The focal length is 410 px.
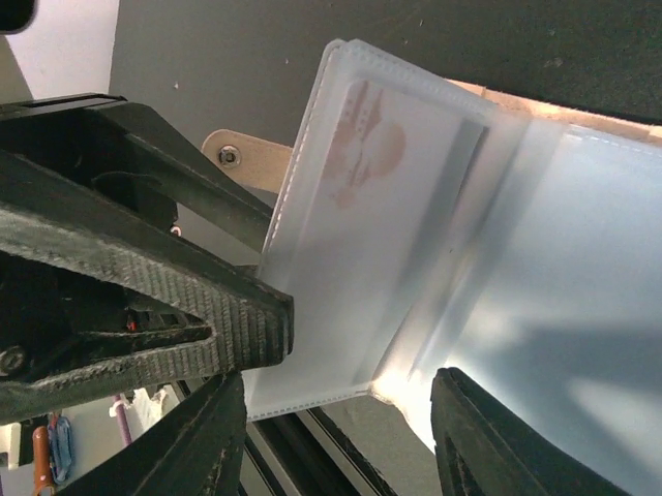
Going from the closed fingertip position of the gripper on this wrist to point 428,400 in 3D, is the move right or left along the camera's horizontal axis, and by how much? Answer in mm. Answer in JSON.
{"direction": "right", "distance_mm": 30}

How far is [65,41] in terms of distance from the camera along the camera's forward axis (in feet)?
1.680

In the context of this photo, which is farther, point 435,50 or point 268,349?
point 435,50

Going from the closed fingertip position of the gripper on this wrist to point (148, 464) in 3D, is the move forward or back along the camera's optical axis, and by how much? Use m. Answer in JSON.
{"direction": "back", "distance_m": 0.041}

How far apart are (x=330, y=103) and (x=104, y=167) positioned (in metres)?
0.074

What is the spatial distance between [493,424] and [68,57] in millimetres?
645

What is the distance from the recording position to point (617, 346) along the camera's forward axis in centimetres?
9.4

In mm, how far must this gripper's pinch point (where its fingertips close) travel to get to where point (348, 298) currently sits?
24

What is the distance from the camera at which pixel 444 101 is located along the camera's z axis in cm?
9.2

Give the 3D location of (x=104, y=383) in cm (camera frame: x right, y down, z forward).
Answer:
(-5.0, 3.0, 9.1)

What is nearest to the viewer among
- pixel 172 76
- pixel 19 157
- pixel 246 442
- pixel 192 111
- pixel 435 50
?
pixel 19 157

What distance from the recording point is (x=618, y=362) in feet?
0.306

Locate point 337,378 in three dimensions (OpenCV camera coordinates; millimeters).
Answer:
(3, 40, 126)

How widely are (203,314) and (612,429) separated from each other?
0.318 feet

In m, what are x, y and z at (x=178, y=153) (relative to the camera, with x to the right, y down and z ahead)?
(-0.040, -0.026, 0.108)

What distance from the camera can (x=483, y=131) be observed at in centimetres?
10.5

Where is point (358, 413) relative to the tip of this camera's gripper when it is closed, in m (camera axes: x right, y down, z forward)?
(0.010, 0.031, 0.062)

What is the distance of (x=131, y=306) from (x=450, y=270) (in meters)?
0.102

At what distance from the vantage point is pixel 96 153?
0.114m

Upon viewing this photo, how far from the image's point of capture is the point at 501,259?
11.5cm

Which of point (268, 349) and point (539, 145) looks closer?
point (268, 349)

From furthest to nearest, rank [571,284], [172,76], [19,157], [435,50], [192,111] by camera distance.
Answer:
[172,76]
[192,111]
[435,50]
[571,284]
[19,157]

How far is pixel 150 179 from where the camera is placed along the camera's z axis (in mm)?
110

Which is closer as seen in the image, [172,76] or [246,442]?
[246,442]

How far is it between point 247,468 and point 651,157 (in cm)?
22.2

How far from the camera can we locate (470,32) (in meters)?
0.124

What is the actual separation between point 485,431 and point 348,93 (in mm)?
64
